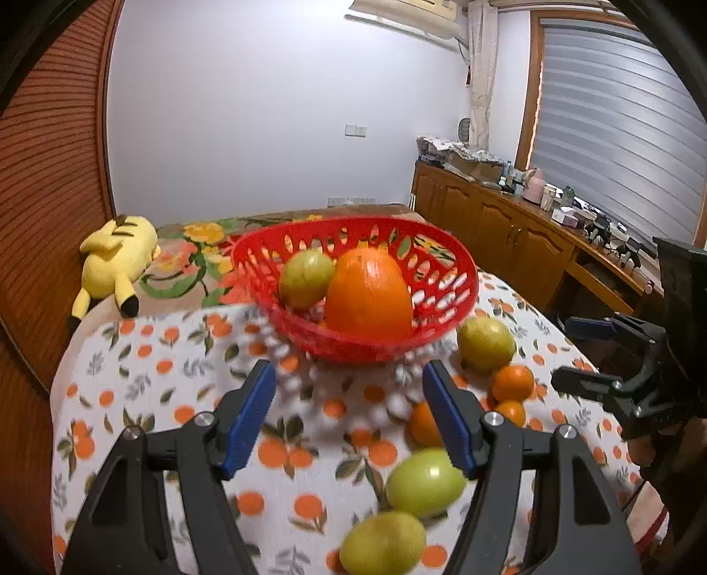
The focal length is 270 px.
the surface at 336,267 depth: 0.3 m
the surface at 473,131 depth: 1.7 m
the surface at 407,125 depth: 1.9 m
the surface at 271,180 depth: 1.9 m
the surface at 198,117 depth: 1.4 m
distance the surface at 271,180 to the surface at 473,131: 1.6 m
